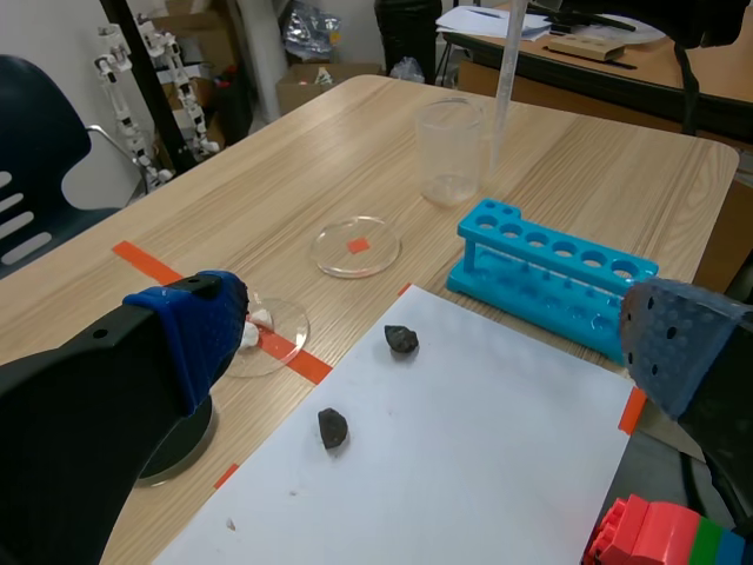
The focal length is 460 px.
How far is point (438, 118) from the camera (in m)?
0.516
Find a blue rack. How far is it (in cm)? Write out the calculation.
Location: (545, 259)
Endpoints: (529, 320), (564, 234)
Size in the image = √((564 - 529)² + (320 - 234)²) = 93 px
Physical size ≈ 7.6 cm
Distance = focal length × physical size / size in the image = 460 × 7.6 / 93 = 37.6 cm
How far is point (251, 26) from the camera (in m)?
2.130
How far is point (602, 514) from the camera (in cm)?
28.5
